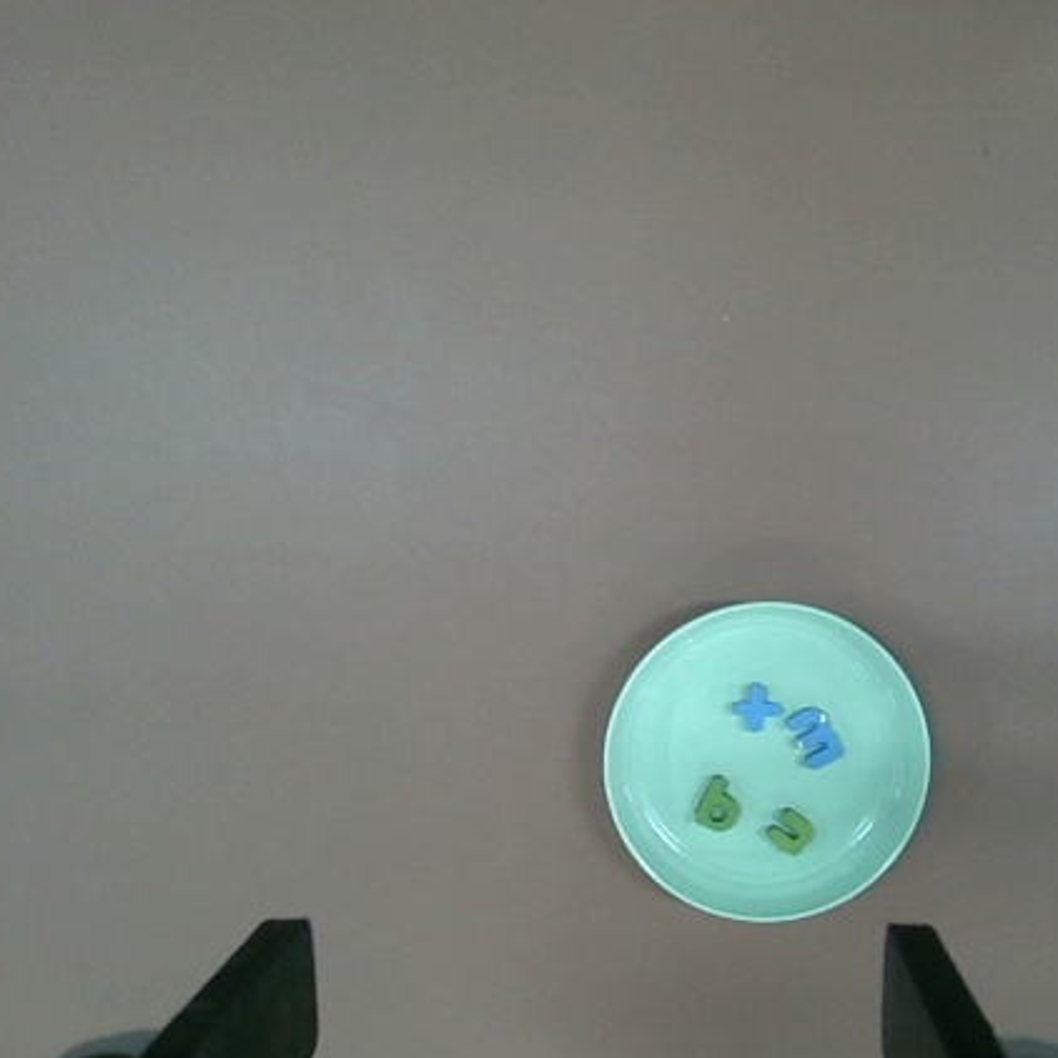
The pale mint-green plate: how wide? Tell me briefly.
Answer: My estimate is 20.1 cm.
